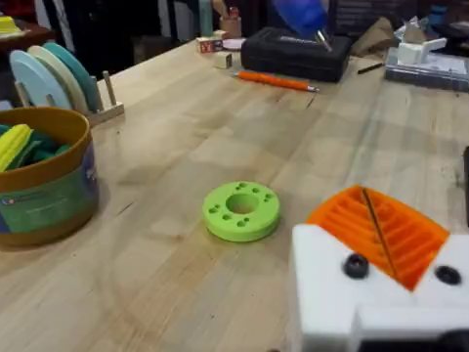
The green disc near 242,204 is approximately 8.5 cm in width.
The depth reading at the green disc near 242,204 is 42.5 cm.
